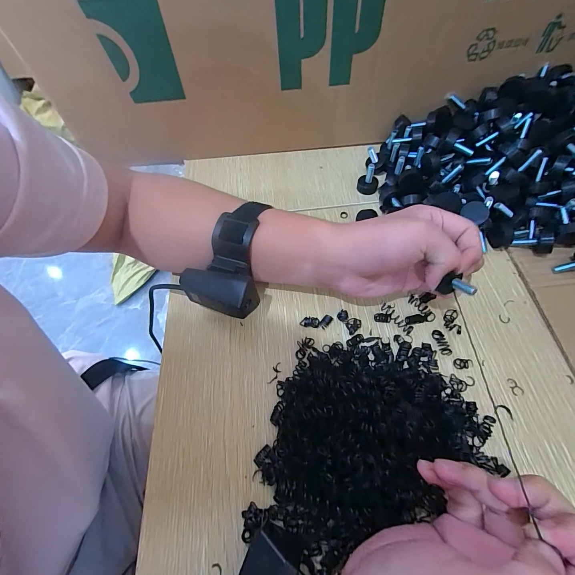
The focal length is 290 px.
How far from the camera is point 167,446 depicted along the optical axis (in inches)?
9.29

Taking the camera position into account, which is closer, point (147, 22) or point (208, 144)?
point (147, 22)

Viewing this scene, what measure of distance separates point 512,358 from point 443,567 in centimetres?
19.5

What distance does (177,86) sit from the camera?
1.074ft

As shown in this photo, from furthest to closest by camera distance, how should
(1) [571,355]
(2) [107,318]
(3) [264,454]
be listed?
(2) [107,318] > (1) [571,355] > (3) [264,454]

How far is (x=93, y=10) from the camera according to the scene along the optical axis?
0.27m

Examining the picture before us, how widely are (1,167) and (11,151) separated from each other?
0.01 meters

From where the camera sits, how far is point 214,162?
0.41 meters

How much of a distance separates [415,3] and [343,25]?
7.0cm

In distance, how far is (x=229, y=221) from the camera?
0.26 m

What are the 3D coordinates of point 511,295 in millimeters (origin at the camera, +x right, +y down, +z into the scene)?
(217, 8, 285)

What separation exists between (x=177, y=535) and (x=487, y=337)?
29.6cm

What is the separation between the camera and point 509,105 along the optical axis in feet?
1.10

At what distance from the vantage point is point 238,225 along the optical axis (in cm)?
25.3

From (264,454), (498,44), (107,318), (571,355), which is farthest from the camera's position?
(107,318)

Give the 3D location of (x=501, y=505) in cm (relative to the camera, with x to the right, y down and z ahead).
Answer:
(11.7, 12.0, 16.1)

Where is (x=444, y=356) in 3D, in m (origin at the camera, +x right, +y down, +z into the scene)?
(0.136, 0.060, 0.256)

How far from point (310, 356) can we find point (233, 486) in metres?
0.11

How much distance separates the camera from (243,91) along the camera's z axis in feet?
1.10

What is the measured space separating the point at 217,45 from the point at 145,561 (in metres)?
0.44

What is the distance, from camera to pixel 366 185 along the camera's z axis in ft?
1.17

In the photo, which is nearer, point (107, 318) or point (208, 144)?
point (208, 144)

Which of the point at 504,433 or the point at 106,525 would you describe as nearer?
the point at 504,433
